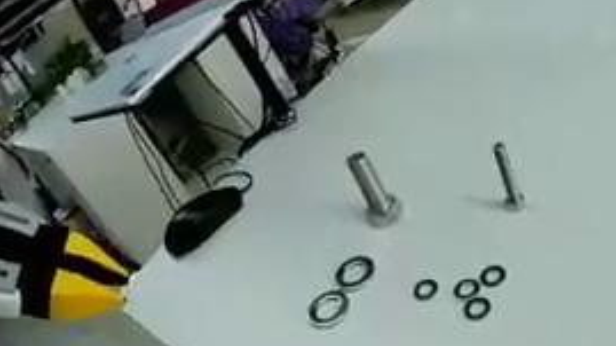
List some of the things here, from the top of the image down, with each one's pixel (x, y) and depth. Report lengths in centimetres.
1. metal bolt: [383, 207], 42.0 cm
2. black computer mouse: [193, 223], 54.6 cm

